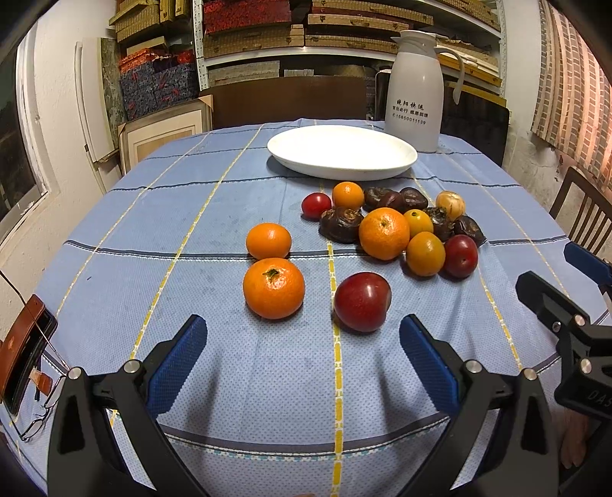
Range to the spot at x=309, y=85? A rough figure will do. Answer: About 101 centimeters from the camera.
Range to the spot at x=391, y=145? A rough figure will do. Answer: About 41 centimeters from the camera.
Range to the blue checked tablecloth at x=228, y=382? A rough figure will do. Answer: About 13 centimeters from the camera.
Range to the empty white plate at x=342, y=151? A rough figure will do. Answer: About 41 centimeters from the camera.
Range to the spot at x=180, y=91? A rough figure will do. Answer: About 101 centimeters from the camera.
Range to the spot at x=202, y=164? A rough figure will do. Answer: About 41 centimeters from the camera.
